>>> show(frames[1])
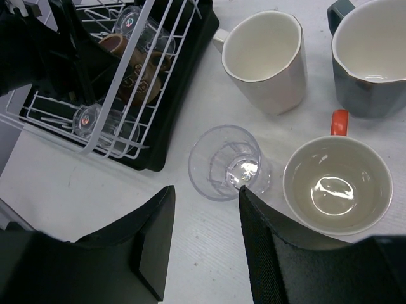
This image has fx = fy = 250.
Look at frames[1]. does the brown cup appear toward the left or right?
left

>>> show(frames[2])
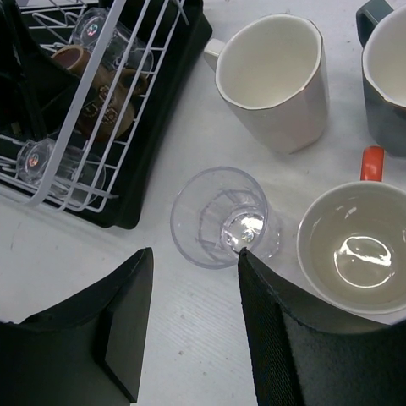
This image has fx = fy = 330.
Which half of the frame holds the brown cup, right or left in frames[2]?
left

